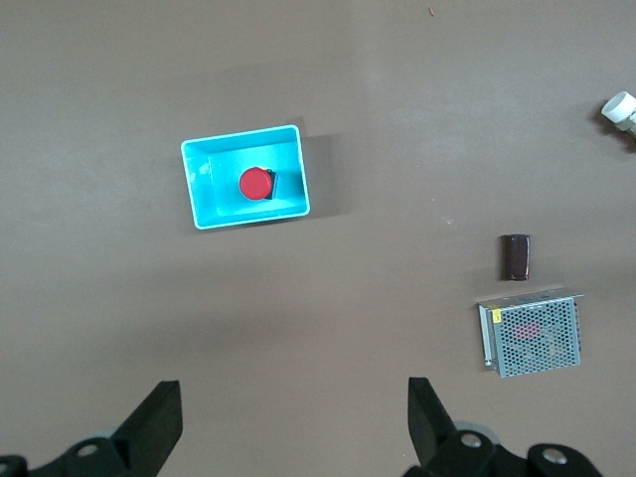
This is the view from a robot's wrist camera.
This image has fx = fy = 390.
Q: Tell me the horizontal and vertical moves to align the end effector with the red button at (254,183).
A: Go 6.9 centimeters left and 10.7 centimeters up.
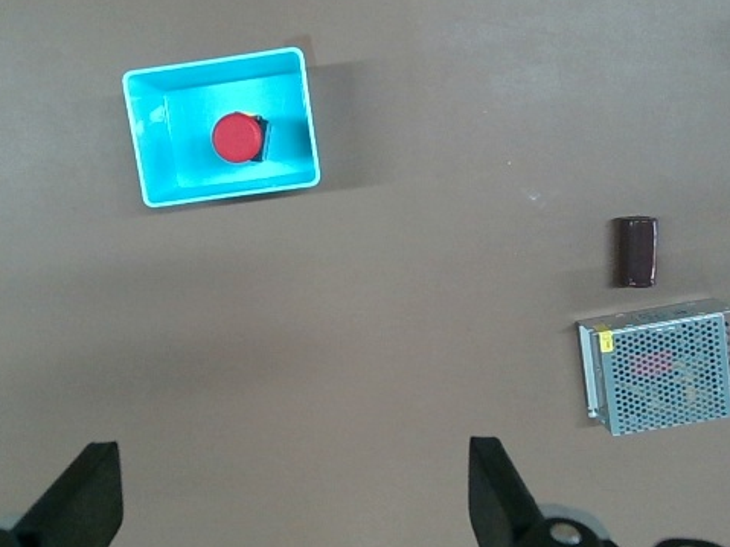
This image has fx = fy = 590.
Q: Tell me the horizontal and vertical moves to align the end effector with the red button at (236,136).
A: Go 6.6 centimeters left and 10.9 centimeters up.
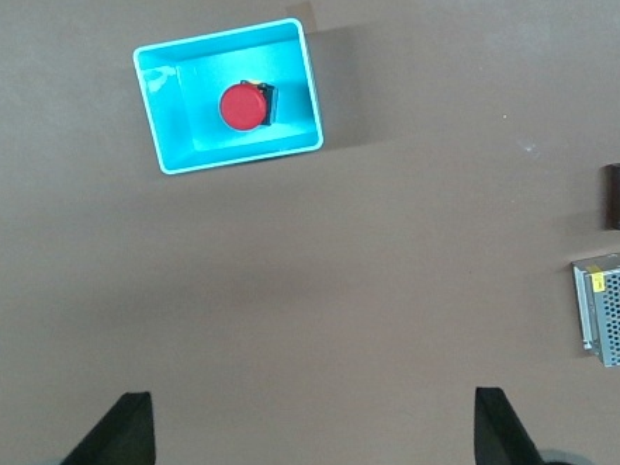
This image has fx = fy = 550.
Q: Tell me the horizontal and vertical moves to align the end effector with the red button at (242,106).
A: Go 8.0 centimeters left and 11.2 centimeters up.
